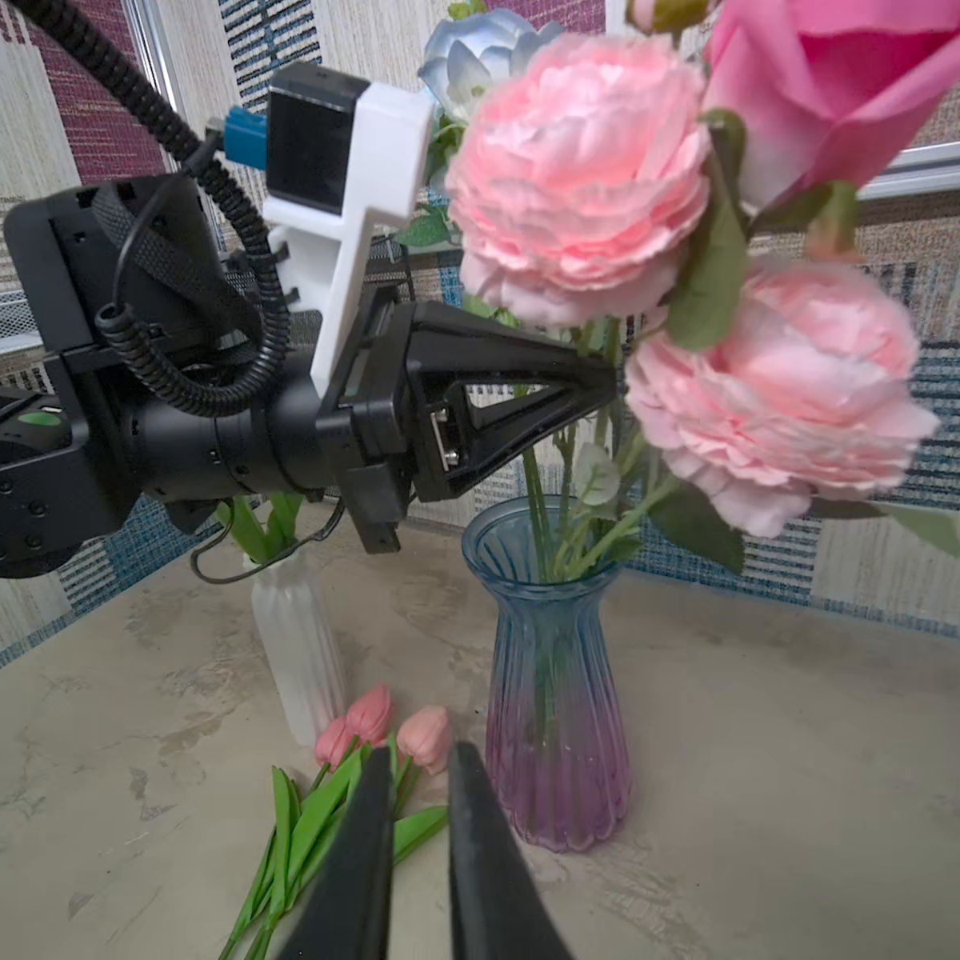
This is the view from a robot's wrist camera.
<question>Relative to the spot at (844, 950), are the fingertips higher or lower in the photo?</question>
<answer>higher</answer>
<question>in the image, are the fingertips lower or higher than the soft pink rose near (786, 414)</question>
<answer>lower</answer>
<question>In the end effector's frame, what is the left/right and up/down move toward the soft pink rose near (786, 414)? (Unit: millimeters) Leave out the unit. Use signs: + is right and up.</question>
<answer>[92, 39]</answer>
